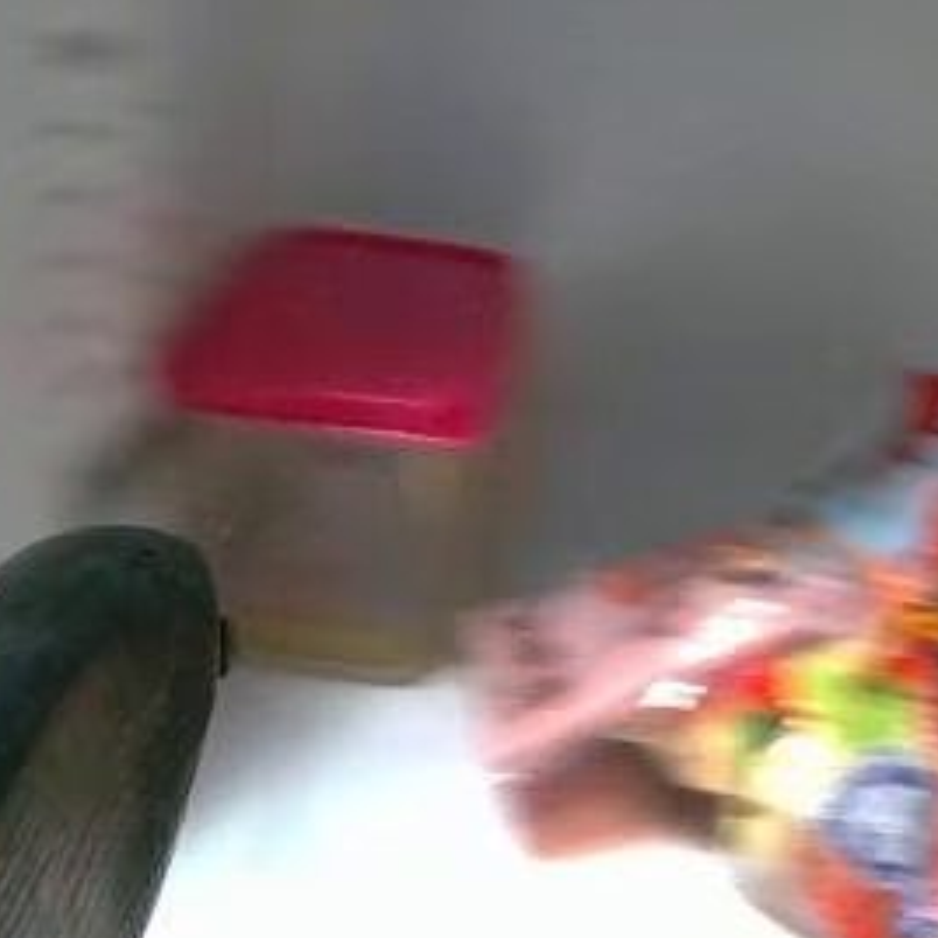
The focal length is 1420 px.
> What width must the gripper clear to close on the red-lidded container?
[1] 58 millimetres [2] 96 millimetres
1
